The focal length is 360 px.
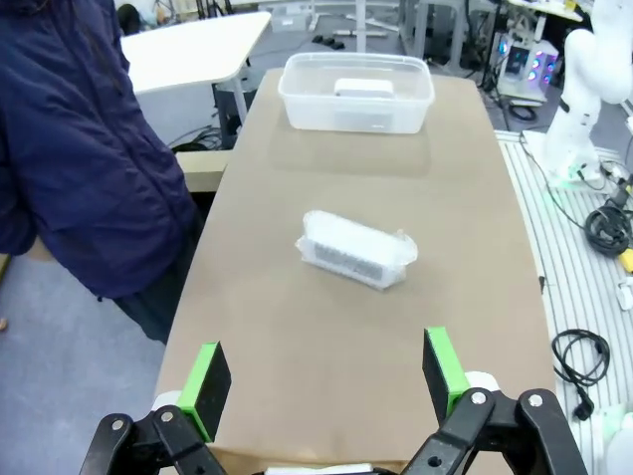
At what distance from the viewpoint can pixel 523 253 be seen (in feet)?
1.880

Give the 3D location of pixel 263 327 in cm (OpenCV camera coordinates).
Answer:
(-8.0, 13.4, 52.7)

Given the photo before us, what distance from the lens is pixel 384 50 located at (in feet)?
9.815

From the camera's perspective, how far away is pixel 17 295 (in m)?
1.684

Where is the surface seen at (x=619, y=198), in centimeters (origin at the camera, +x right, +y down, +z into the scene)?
(85.6, -11.4, 76.1)

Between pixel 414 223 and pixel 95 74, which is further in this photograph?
pixel 414 223

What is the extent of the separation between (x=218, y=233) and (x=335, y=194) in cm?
22.7

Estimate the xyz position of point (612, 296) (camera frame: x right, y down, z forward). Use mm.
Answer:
(697, 135, 639)

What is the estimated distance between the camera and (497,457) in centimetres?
38.6

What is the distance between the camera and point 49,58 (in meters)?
0.358

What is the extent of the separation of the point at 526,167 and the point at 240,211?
2.558ft

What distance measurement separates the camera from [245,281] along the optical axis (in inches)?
22.58

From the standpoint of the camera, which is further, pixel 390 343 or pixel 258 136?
pixel 258 136

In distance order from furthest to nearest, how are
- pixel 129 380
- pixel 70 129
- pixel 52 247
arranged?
pixel 129 380 > pixel 52 247 > pixel 70 129

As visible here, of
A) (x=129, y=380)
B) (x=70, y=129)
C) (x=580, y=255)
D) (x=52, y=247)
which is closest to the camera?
(x=70, y=129)

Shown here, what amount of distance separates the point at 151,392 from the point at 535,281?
150.2 cm

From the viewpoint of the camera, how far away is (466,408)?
87 millimetres

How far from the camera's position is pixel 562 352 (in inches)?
22.89

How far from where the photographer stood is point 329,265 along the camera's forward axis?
21.95 inches

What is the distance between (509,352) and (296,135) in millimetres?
602

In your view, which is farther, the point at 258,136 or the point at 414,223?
the point at 258,136

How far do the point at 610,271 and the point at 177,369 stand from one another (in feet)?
3.147

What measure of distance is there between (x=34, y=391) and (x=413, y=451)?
75.66 inches
